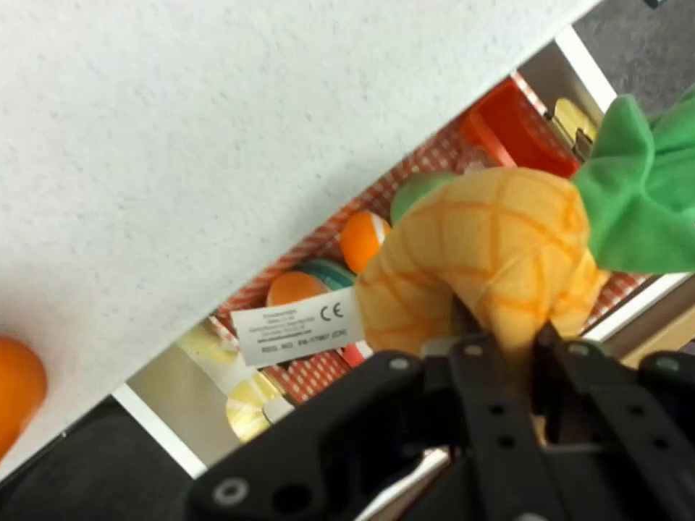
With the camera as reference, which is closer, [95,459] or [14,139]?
[14,139]

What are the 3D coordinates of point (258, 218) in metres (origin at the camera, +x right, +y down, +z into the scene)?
(-0.046, -0.022, 0.286)

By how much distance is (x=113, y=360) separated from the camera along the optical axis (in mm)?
303

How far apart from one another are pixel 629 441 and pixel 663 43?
51.35 inches

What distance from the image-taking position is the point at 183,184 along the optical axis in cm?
28.4

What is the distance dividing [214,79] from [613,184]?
0.652ft

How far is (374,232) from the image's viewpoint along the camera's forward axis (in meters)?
0.391

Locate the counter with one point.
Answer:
(145, 144)

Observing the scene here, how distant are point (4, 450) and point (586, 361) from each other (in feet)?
0.899

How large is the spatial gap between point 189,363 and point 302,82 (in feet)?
0.855

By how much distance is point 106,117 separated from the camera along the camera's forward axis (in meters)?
0.280

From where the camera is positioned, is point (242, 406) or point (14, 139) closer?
point (14, 139)

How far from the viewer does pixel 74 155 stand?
28.4 centimetres

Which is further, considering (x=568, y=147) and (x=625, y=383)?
(x=568, y=147)

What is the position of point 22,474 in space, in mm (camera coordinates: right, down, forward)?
(-750, 497, 1302)

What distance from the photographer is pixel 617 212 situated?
0.164 meters

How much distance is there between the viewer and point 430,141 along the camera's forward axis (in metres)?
0.413

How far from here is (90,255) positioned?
293mm
